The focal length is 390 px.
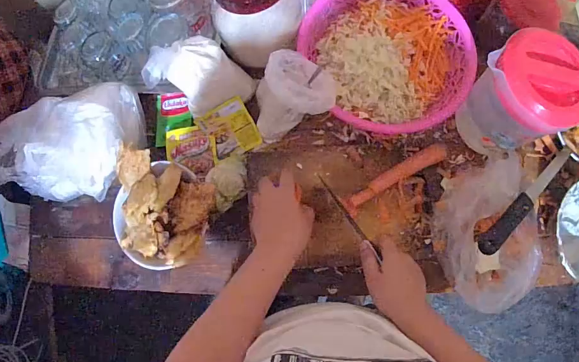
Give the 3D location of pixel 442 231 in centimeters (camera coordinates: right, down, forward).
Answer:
(22.3, 7.3, 54.0)

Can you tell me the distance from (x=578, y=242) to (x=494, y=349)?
0.829 meters

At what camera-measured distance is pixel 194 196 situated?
0.529 meters

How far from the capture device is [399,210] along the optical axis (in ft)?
1.837

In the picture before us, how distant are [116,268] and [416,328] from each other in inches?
18.67

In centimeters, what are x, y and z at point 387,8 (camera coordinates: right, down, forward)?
(14.6, -27.9, 57.3)

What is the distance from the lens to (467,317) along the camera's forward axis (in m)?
1.192

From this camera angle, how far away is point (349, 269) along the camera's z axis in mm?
560

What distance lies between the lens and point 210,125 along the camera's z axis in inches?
23.48

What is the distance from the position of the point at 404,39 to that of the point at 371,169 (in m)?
0.212

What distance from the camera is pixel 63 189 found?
51.5 cm

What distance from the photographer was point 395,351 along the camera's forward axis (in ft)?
1.187

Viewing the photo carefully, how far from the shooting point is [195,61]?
50.5cm

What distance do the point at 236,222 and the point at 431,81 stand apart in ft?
1.224

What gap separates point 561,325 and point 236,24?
149.6cm

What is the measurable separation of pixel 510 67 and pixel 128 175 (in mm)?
527

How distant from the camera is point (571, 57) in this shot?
1.153ft

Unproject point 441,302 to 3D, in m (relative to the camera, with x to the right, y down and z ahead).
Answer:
(0.502, 0.410, 1.199)
